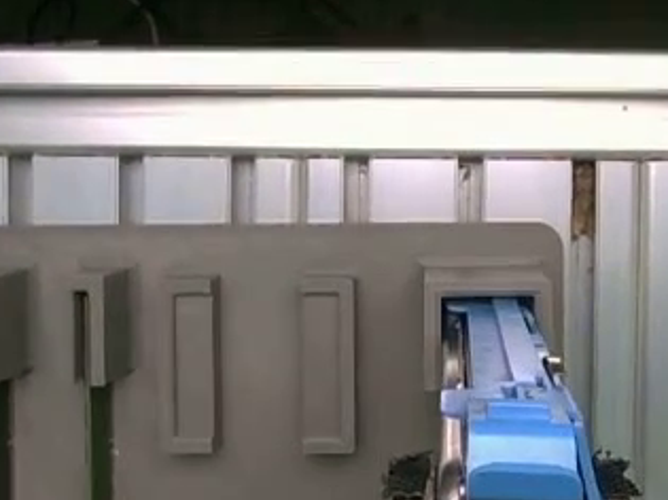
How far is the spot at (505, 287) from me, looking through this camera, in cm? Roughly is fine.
The depth is 26cm.
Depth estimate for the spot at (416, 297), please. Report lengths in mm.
Maybe 287mm.
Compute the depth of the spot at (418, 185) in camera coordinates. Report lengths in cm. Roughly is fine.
I'd estimate 29cm.
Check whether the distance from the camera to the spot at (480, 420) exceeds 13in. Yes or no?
No
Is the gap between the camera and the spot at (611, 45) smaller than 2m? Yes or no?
Yes
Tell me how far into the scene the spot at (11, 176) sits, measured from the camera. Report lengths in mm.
311mm from the camera.
